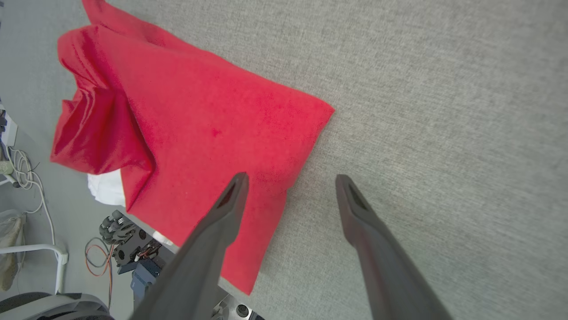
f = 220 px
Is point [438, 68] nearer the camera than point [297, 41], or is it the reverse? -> point [438, 68]
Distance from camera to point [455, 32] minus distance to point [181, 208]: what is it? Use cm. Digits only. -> -5.9
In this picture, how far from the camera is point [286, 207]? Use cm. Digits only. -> 15.5
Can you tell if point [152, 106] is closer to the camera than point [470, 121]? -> No
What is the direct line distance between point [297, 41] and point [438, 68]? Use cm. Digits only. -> 8.3
